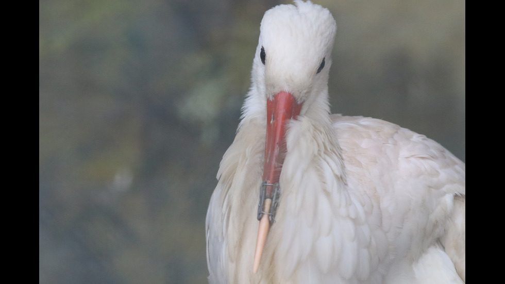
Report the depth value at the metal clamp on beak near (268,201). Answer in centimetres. Approx. 67.7 cm
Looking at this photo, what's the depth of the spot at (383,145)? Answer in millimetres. Approx. 798 mm
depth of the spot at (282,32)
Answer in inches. Approx. 27.6 in
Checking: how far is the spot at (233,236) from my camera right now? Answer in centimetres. Approx. 72.9 cm
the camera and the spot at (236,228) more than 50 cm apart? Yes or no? Yes
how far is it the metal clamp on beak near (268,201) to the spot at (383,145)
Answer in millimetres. Approx. 182 mm
